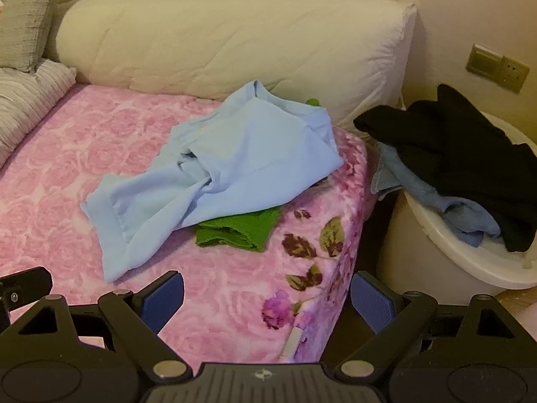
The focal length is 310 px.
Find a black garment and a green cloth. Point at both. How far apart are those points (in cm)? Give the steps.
Black garment: pixel (475, 159), depth ≈ 48.7 cm
Green cloth: pixel (239, 231), depth ≈ 53.0 cm
Offset across the image ≈ 45.6 cm
Depth offset = 53.0 - 48.7 = 4.3 cm
Total distance = √(offset across the image² + depth offset²) = √(45.6² + 4.3²) = 45.8 cm
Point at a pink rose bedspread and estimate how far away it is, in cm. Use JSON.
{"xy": [56, 171], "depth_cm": 69.3}
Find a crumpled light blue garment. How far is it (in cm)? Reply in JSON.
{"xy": [217, 171], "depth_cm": 56.9}
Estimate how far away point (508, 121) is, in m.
0.66
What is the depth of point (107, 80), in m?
0.88
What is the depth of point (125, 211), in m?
0.59
